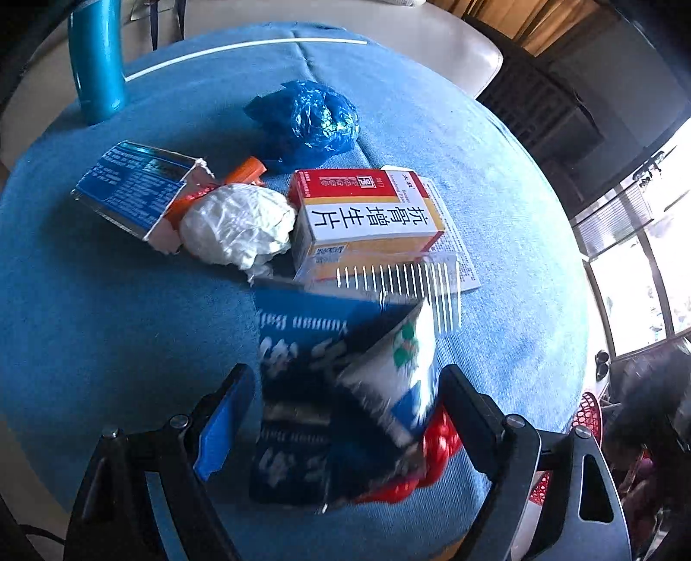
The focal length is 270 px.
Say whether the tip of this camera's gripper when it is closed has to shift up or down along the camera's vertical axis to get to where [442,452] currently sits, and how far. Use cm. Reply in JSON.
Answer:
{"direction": "down", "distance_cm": 3.5}

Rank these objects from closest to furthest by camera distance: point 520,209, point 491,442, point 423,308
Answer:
point 491,442 → point 423,308 → point 520,209

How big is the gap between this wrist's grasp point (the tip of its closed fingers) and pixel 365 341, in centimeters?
4.1

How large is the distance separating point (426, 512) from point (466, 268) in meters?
0.184

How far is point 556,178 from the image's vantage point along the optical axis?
1.309 metres

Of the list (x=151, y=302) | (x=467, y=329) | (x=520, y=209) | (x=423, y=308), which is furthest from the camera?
(x=520, y=209)

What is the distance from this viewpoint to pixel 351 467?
0.084m

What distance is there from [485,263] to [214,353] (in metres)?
0.216

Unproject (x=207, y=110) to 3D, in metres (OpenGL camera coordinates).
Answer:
(-0.131, 0.176, -0.180)

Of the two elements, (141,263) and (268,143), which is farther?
(268,143)

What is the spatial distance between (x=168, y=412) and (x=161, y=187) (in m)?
0.117

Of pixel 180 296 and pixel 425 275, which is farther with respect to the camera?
pixel 425 275

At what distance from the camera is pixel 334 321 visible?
0.309 ft

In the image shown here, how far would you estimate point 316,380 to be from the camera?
9.3 cm

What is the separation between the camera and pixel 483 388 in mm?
164

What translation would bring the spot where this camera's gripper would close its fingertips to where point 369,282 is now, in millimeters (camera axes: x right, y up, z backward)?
(15, 43, -33)

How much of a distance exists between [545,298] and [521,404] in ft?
0.417

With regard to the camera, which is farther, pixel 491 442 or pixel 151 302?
pixel 151 302

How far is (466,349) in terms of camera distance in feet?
0.560

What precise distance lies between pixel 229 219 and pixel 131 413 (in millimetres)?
114

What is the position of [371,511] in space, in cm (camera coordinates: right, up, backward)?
(1.5, -12.3, -11.5)

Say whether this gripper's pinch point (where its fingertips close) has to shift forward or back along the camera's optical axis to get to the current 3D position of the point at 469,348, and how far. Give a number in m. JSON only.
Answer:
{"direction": "forward", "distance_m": 0.041}

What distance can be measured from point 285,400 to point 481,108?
633 mm

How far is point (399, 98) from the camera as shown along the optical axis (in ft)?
0.932

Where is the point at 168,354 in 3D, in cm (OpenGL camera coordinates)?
(-9.2, -3.0, -11.4)

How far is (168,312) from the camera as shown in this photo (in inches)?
4.78

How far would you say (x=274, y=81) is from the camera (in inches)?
8.79
